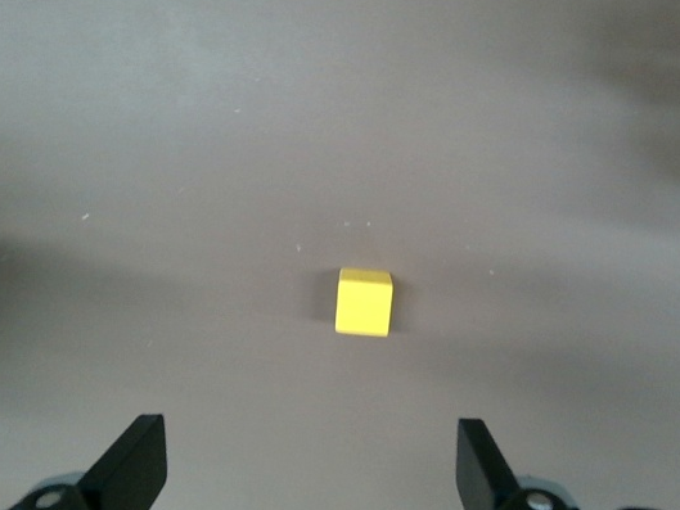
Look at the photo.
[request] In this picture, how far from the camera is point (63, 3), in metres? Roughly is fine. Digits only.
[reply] 0.47
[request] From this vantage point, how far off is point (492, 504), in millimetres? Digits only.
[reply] 113
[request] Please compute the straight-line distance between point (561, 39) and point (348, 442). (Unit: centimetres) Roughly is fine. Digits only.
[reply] 46
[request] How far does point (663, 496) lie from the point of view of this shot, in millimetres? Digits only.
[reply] 537
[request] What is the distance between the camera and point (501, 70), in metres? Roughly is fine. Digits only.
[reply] 0.45
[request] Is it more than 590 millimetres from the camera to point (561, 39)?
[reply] no
